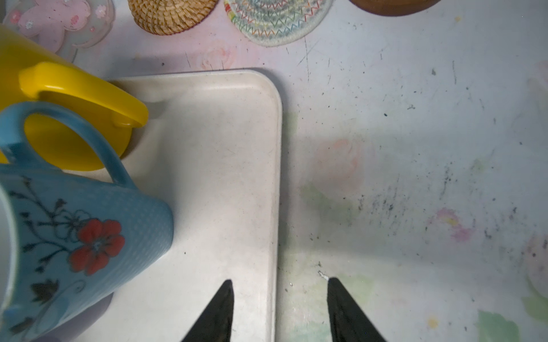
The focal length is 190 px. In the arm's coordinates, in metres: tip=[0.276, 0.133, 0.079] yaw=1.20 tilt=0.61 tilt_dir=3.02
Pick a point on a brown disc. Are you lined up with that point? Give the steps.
Brown disc: pixel (162, 17)
Going straight down, the gripper lands at: (291, 252)
Gap right in the image ≈ -0.132 m
Gap up in the image ≈ 0.217 m
Image right, in the arm's axes = (cos(yaw), sin(yaw)) = (cos(1.20), sin(1.20)) = (0.362, 0.932)
Image up, in the arm's axes = (-sin(yaw), cos(yaw)) = (-0.932, 0.362)
Move = gap right * image right + gap up * image up = -0.132 * (0.362, 0.932) + 0.217 * (-0.932, 0.362) = (-0.250, -0.044) m
Target = tip + move = (0.276, 0.133) + (-0.250, -0.044) = (0.026, 0.089) m
Distance to move = sqrt((-0.250)^2 + (-0.044)^2) = 0.254 m
Lined up (within 0.02 m)? 0.254 >= 0.02, so no
